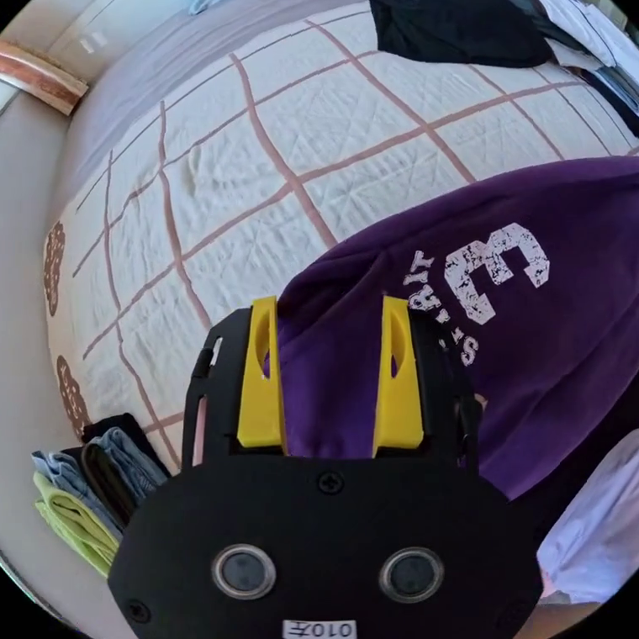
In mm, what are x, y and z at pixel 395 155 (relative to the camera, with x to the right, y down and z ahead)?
(98, -208, 248)

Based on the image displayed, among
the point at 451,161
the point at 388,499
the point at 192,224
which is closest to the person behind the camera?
the point at 388,499

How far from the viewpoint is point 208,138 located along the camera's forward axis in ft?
0.99

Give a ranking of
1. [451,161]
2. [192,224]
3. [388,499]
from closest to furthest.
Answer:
[388,499], [451,161], [192,224]

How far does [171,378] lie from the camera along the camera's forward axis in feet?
1.04

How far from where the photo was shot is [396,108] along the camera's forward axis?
9.61 inches

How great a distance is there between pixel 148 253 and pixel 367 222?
0.35 meters

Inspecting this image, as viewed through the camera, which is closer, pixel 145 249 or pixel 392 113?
pixel 392 113

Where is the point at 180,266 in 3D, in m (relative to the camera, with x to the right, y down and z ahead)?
(-0.206, -0.076, 0.307)

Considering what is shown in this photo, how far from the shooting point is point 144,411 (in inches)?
13.03

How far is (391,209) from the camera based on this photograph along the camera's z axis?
24.4 centimetres

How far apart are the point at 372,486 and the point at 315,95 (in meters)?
0.45

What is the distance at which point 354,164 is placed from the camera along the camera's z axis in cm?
25.8

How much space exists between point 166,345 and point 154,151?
1.280 feet

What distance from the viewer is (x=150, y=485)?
285mm

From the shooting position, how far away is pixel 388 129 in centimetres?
24.8

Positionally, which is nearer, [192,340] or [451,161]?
[451,161]

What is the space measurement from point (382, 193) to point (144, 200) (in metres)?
0.41

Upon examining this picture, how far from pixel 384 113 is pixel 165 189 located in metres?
0.38

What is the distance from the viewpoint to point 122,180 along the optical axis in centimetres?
34.9

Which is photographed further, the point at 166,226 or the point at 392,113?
the point at 166,226

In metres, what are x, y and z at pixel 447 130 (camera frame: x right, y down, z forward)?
(0.179, -0.257, 0.231)

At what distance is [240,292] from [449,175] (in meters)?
0.31
